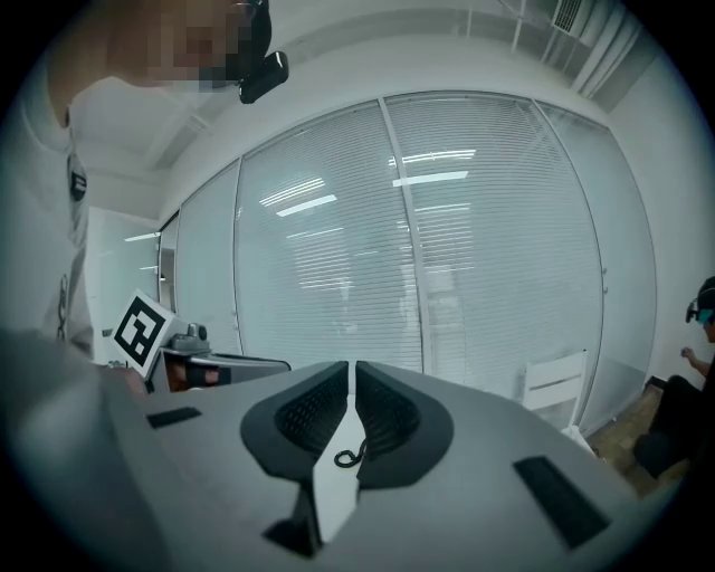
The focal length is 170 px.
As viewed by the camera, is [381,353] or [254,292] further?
[254,292]

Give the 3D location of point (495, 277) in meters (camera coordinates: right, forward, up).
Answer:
(0.588, 0.607, 0.024)

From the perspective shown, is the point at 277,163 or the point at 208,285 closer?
the point at 277,163

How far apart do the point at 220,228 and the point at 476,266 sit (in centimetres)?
161.3

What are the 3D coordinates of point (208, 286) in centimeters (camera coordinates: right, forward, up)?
(-114.6, 104.2, -2.6)

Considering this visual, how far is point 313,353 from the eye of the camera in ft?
2.663

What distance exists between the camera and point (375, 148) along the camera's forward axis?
0.749 meters

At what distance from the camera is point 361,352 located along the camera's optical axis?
754 millimetres

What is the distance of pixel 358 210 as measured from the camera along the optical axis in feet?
2.518

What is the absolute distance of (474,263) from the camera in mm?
634

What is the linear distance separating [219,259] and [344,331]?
1.040 m

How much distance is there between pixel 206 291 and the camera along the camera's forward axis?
1050 millimetres

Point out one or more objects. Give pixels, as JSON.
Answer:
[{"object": "cord", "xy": [350, 457]}]

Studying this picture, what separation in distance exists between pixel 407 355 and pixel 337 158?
1.070 meters

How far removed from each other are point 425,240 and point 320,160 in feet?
2.422

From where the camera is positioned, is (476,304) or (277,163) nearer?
(476,304)

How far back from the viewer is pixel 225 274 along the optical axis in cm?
98.4

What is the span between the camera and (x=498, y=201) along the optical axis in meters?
0.600
